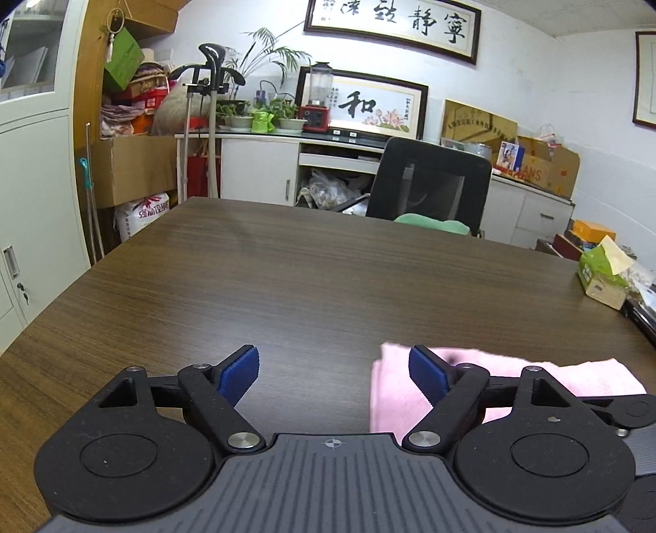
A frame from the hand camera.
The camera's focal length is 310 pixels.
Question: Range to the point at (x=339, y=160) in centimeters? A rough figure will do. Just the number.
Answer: 141

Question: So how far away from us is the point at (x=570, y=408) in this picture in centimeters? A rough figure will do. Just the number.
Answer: 6

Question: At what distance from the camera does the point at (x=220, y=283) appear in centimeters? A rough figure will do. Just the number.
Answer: 32

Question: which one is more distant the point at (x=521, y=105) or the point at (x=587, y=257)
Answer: point at (x=521, y=105)

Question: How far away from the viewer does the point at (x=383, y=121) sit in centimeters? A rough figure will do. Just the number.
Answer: 174

